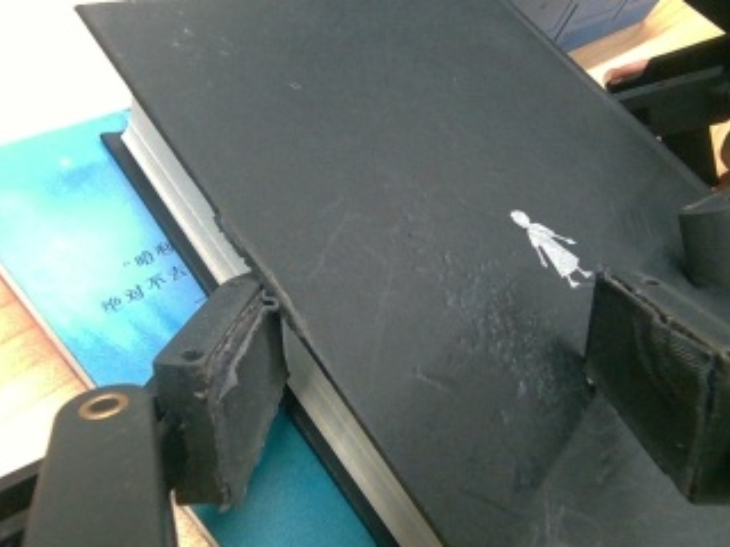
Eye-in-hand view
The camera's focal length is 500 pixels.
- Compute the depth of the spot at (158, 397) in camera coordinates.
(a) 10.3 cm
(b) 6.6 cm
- (b) 6.6 cm
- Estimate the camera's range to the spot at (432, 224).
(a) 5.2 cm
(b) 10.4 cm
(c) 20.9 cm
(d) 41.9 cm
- (b) 10.4 cm
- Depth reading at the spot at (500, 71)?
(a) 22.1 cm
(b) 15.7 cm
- (b) 15.7 cm
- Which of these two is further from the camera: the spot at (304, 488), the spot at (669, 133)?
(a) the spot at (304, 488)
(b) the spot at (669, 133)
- (b) the spot at (669, 133)
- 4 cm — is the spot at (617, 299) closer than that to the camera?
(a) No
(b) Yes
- (a) No
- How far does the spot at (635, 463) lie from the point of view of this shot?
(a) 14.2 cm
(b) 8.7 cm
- (b) 8.7 cm
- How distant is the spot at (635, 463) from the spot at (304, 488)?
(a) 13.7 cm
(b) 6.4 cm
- (b) 6.4 cm
